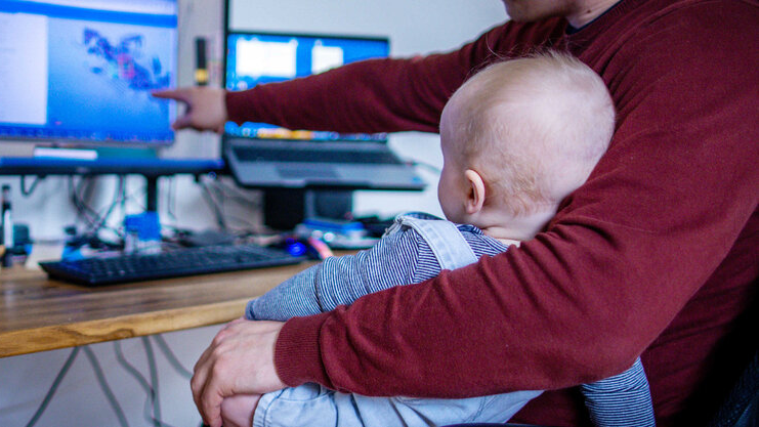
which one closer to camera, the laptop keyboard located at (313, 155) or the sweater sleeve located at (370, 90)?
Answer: the sweater sleeve
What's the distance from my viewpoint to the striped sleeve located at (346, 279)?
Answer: around 3.2 feet
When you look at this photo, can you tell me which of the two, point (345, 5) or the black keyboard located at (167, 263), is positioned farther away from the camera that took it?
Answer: point (345, 5)
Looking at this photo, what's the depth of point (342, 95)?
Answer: around 4.6 feet
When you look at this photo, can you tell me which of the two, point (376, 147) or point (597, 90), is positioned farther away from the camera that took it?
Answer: point (376, 147)
